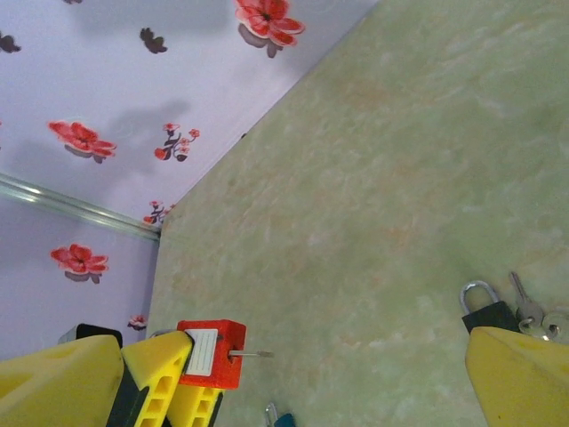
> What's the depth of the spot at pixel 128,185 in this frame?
77.6 cm
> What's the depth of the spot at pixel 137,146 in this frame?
68.5 cm
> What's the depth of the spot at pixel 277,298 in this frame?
43.6 cm
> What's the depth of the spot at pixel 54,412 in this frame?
6.7 cm
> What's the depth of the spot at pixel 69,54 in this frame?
52.7 cm
